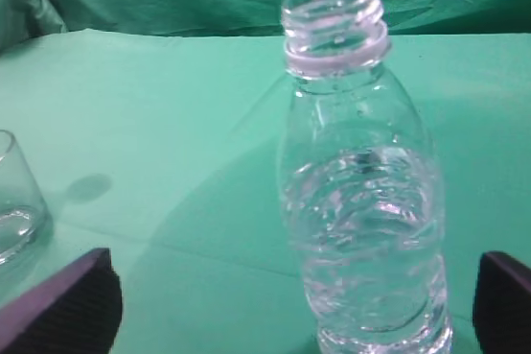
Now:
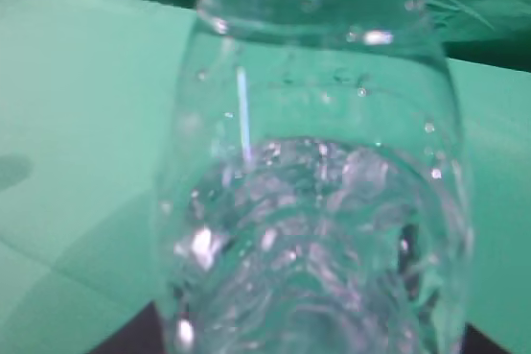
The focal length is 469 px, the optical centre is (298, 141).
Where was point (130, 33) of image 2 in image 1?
[163, 65]
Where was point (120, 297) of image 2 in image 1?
[207, 253]
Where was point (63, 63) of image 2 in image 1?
[114, 99]
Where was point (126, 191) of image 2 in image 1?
[192, 183]
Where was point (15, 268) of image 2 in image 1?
[123, 248]
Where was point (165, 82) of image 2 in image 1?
[202, 98]
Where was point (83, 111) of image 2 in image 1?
[142, 132]
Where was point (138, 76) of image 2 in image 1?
[179, 97]
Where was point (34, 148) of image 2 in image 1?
[110, 165]
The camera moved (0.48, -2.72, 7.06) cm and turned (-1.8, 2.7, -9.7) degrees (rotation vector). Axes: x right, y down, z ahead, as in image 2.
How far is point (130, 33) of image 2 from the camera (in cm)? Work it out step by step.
Same point in image 1: (163, 65)
Lens distortion: small
Corrected for the turn = (163, 65) rotated by (1.8, -2.7, 9.7) degrees = (154, 25)
Shift in x = 154 − 130 = 24 px
Pixels from centre = 154 − 298 = -144 px
Depth = (focal length × move right − pixels from centre × move ahead) / shift = (469 × 0.48 − (-144) × 7.06) / 24 = (225.12 − (-1016.64)) / 24 = 1241.76 / 24 = 51.7 cm
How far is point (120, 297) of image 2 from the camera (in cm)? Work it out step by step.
Same point in image 1: (207, 253)
Lens distortion: small
Corrected for the turn = (207, 253) rotated by (1.8, -2.7, 9.7) degrees = (168, 220)
Shift in y = 220 − 297 = -77 px
Pixels from centre = 220 − 141 = 79 px
Depth = (focal length × move down − pixels from centre × move ahead) / shift = (469 × (-2.72) − 79 × 7.06) / (-77) = (-1275.68 − 557.74) / (-77) = -1833.42 / (-77) = 23.8 cm
